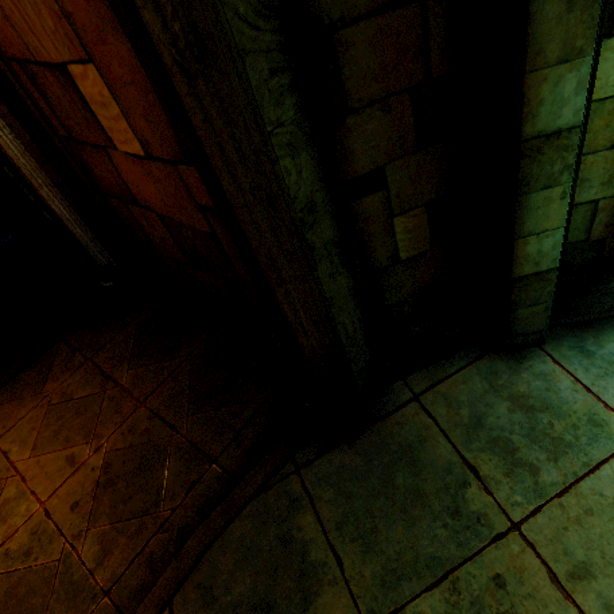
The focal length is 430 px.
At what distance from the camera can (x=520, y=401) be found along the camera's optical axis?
3.36 m

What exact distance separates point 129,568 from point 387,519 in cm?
197

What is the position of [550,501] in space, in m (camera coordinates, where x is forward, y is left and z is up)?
(2.88, -1.62, -1.28)

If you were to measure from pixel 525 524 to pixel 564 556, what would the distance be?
0.25m

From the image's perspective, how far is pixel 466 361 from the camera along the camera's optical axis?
372cm

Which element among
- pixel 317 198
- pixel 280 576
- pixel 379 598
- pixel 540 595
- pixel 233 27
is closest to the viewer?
pixel 233 27

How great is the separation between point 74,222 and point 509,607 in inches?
211

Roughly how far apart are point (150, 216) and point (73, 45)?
1.72 m

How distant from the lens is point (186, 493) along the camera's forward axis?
376cm

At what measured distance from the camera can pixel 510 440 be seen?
320cm

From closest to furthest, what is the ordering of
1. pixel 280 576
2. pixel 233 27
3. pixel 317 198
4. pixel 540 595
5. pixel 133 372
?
pixel 233 27
pixel 317 198
pixel 540 595
pixel 280 576
pixel 133 372

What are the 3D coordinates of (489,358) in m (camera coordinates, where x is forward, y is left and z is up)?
(3.67, -1.58, -0.43)

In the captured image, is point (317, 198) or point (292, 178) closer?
point (292, 178)

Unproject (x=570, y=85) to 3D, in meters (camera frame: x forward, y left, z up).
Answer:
(2.02, -1.34, 1.13)

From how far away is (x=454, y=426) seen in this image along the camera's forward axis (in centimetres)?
339

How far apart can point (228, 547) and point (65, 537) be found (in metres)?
1.48

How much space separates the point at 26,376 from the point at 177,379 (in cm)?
202

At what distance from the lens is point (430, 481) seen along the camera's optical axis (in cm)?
319

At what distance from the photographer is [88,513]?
12.8 ft

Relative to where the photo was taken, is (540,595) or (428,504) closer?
(540,595)

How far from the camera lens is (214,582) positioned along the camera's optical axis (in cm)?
320

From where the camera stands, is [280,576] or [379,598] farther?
[280,576]

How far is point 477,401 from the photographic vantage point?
346cm
